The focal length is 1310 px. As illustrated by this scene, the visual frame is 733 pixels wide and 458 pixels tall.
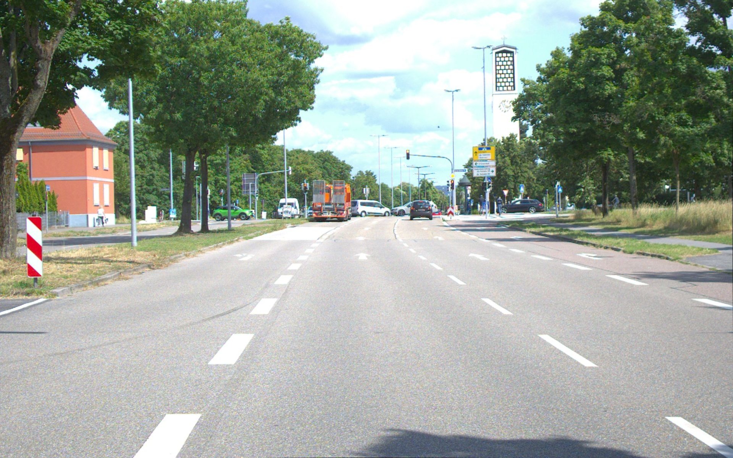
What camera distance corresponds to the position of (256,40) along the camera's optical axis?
189 ft

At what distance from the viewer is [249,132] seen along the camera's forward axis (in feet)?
204

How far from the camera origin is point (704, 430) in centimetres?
900

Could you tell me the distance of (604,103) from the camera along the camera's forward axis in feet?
236

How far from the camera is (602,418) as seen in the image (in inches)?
368

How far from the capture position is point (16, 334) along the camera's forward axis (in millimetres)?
15038

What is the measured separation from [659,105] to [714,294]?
31.2 metres

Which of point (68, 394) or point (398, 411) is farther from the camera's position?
point (68, 394)

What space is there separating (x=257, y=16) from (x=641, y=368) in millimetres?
51883

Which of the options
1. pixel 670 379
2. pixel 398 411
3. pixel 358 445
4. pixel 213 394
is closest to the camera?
pixel 358 445

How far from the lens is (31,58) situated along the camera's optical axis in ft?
96.8

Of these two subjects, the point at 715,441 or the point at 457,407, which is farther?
the point at 457,407

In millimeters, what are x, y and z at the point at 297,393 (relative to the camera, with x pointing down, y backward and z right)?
(1326, -10318, -522)

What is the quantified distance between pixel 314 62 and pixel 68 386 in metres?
54.3

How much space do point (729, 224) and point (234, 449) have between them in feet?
157

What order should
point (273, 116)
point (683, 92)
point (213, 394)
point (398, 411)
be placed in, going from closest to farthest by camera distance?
point (398, 411) < point (213, 394) < point (683, 92) < point (273, 116)

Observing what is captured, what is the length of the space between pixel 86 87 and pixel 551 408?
24368mm

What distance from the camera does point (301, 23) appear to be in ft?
201

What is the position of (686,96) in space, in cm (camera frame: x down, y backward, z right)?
(-503, -5166, 1274)

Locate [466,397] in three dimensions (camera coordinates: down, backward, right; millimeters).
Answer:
(1344, -10196, 796)

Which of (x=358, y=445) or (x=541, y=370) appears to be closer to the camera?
(x=358, y=445)

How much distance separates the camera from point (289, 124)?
209ft

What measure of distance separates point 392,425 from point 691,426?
2.09 m
